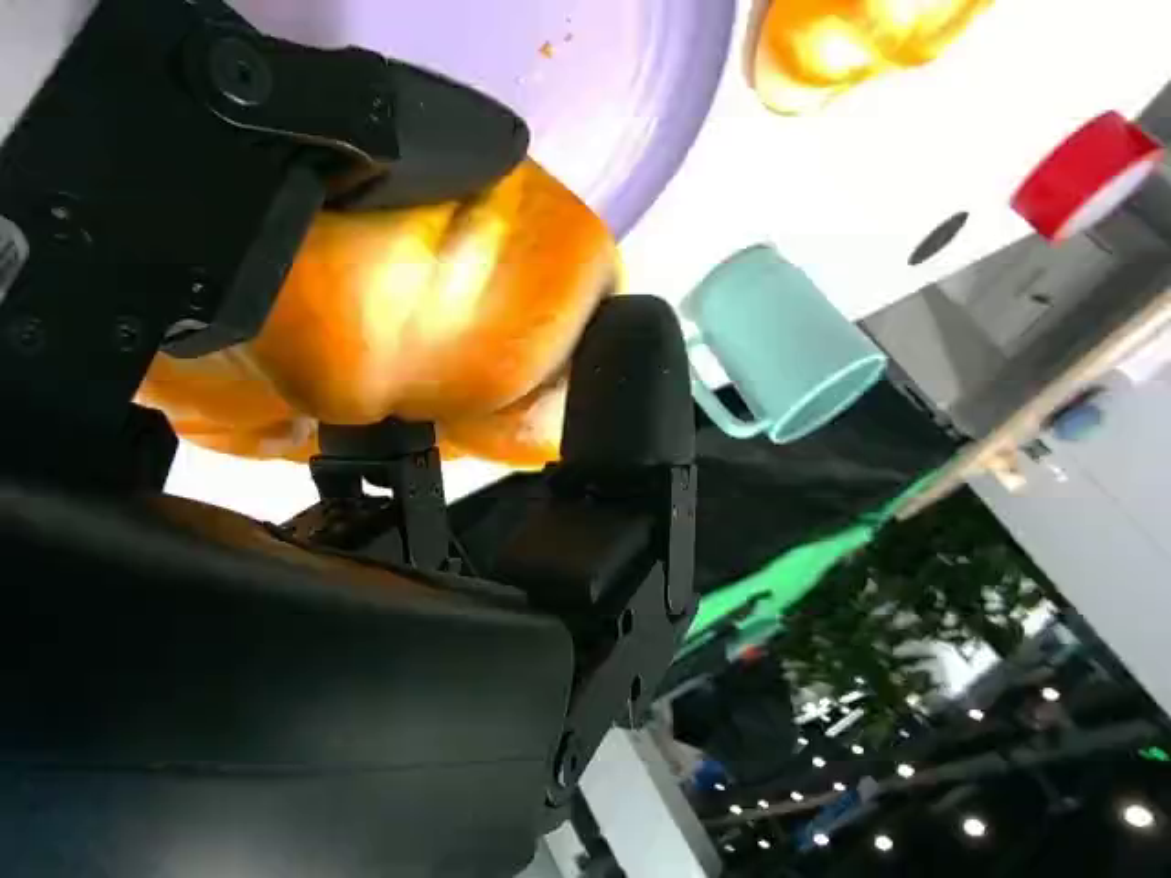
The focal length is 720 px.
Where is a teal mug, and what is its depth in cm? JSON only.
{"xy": [794, 357], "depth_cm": 37.5}
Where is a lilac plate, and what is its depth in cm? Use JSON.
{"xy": [612, 81], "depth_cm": 24.0}
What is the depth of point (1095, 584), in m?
2.153
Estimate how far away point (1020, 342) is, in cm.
203.1
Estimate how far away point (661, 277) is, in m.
0.383
